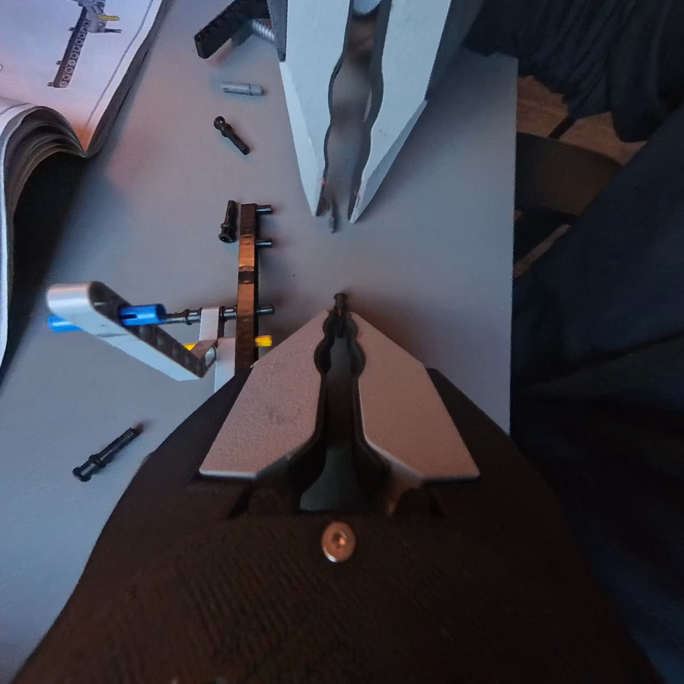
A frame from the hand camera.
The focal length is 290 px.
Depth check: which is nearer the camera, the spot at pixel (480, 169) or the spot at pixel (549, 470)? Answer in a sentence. Of the spot at pixel (480, 169) and the spot at pixel (549, 470), the lower depth value goes to the spot at pixel (549, 470).
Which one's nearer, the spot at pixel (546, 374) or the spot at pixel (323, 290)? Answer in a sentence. Of the spot at pixel (323, 290) and the spot at pixel (546, 374), the one nearer the lens is the spot at pixel (323, 290).
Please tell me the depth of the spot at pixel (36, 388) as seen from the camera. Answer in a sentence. Measured from the camera, the spot at pixel (36, 388) is 126 mm away.
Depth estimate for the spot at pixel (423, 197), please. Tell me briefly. The depth of the spot at pixel (423, 197) is 185 mm.
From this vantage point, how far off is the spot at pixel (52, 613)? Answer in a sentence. Looking through the camera, the spot at pixel (52, 613) is about 109 mm away.
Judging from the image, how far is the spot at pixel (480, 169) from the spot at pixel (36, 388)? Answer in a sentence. The segment joining the spot at pixel (480, 169) and the spot at pixel (36, 388) has a length of 278 mm.
